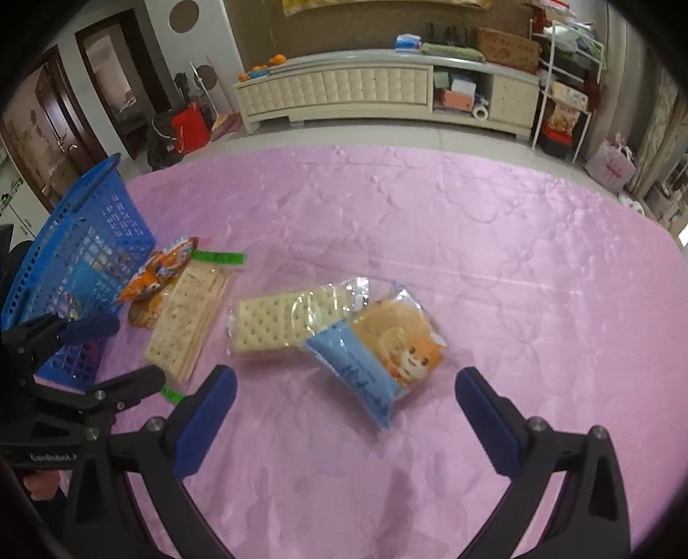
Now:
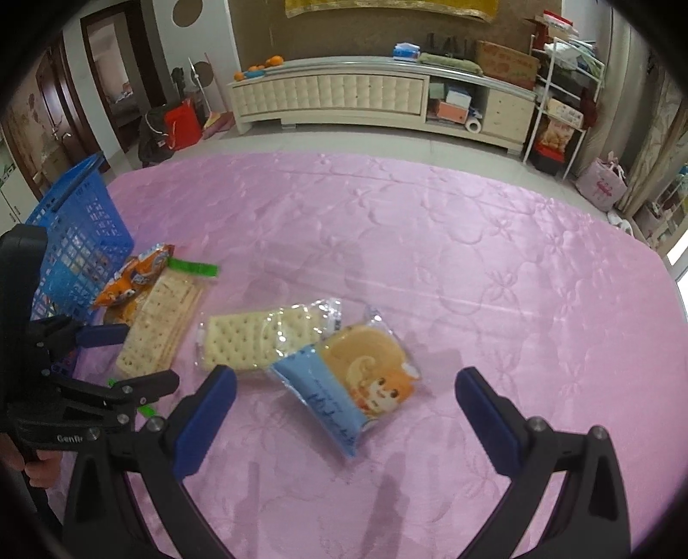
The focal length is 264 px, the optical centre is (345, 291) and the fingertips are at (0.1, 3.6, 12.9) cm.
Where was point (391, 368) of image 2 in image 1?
[420, 338]
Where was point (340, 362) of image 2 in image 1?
[370, 335]
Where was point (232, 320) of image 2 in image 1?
[262, 303]
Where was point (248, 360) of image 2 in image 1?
[280, 339]
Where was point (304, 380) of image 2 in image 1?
[337, 353]
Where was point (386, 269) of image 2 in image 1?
[408, 249]
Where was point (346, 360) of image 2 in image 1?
[376, 332]
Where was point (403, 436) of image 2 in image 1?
[434, 407]
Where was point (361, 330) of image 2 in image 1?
[389, 303]
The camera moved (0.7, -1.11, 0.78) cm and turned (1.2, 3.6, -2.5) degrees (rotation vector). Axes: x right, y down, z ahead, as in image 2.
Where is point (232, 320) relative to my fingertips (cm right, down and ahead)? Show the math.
In image 1: (262, 303)
Lens distortion: too large to triangulate
Depth by eye: about 17.0 cm
Right of the camera: about -7.8 cm
Down from the camera: about 2.0 cm
Offset = (right, down, depth) - fingertips = (-7.8, 2.0, 17.0) - (0.1, 3.6, 12.9) = (-7.9, -1.6, 4.1) cm
Between the fingers? no
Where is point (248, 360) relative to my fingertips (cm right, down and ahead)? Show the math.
In image 1: (280, 339)
Lens distortion: too large to triangulate
Depth by eye: about 15.5 cm
Right of the camera: about -6.1 cm
Down from the camera: about 4.3 cm
Offset = (right, down, depth) - fingertips = (-6.1, 4.3, 15.5) - (0.1, 3.6, 12.9) = (-6.2, 0.7, 2.6) cm
Between the fingers? no
